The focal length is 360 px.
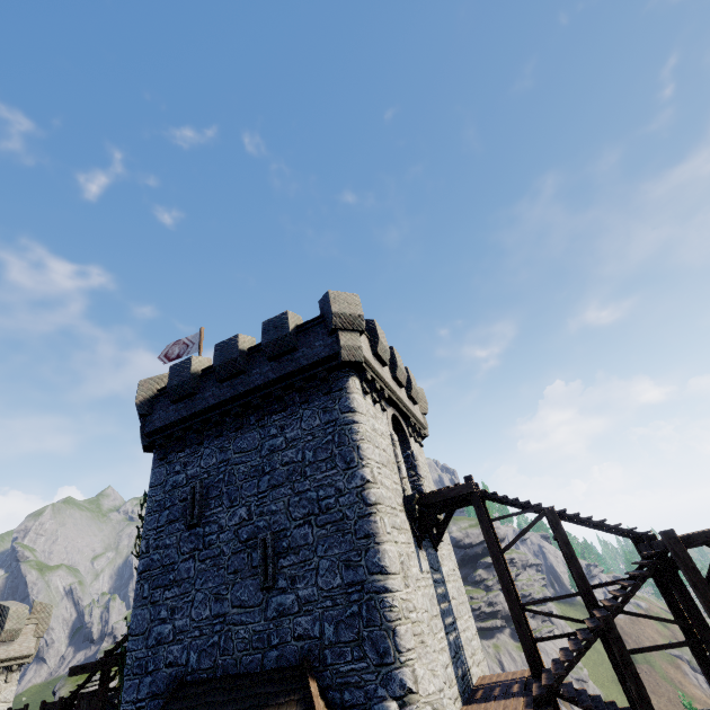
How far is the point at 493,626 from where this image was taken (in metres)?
75.1

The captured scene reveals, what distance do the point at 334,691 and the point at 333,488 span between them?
4.90m

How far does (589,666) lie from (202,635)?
99.5m

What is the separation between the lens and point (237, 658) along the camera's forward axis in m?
10.3

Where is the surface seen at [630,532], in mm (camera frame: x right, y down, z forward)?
(8863, 5806, 11477)

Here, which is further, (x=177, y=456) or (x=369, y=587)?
(x=177, y=456)

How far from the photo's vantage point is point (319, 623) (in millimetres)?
9861

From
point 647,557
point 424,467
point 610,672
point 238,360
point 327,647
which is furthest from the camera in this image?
point 610,672

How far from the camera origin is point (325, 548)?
10.8 metres

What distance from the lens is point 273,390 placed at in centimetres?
1406

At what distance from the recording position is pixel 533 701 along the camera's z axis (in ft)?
32.2

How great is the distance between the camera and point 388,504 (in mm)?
11504

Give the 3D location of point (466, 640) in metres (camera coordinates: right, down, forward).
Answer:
(4.25, 11.07, 13.66)

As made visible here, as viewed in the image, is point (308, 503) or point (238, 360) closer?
point (308, 503)

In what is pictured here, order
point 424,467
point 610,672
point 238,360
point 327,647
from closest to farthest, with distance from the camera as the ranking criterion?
point 327,647, point 238,360, point 424,467, point 610,672

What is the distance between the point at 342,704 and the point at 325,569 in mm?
2942

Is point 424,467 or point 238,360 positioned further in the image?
point 424,467

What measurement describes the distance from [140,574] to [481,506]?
1282cm

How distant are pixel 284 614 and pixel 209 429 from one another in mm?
7587

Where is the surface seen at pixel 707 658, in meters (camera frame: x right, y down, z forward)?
(10.61, 9.24, 10.68)

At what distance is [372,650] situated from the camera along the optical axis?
29.7 feet

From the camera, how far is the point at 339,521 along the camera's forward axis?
11.0 metres

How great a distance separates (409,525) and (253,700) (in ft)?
21.1
